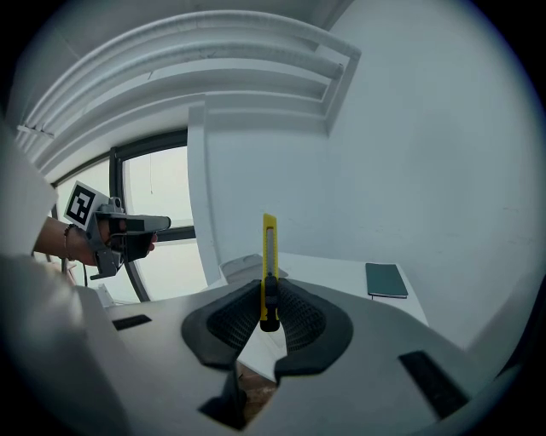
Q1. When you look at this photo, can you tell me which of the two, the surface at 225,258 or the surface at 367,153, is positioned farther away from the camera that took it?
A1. The surface at 225,258

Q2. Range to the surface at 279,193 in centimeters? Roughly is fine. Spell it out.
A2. Eighty-seven centimetres

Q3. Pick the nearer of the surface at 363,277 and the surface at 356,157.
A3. The surface at 363,277

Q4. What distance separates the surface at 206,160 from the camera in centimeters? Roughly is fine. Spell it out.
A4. Seventy-one centimetres

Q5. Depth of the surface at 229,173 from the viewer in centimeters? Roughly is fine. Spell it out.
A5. Seventy-eight centimetres

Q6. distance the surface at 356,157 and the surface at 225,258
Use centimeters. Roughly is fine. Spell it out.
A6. One hundred nine centimetres

